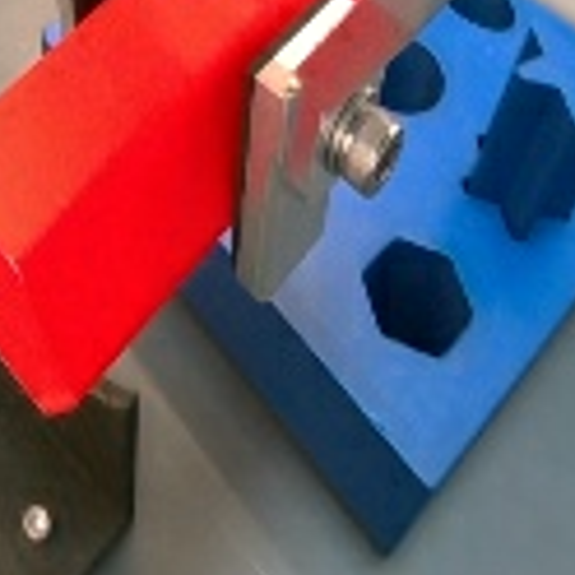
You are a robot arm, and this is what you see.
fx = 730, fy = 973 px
The point at (34, 224) — depth?
A. 11 cm B. 16 cm C. 7 cm
A
Please identify which of the point at (215, 85) and the point at (261, 350) is nearest the camera.
A. the point at (261, 350) B. the point at (215, 85)
B
How far does the camera sit from the point at (132, 85)?
A. 12 cm B. 77 cm C. 41 cm D. 22 cm
A
Not the pixel distance, the real one: how far is the point at (132, 85) from the point at (261, 350)?
A. 19 cm B. 11 cm C. 33 cm
A
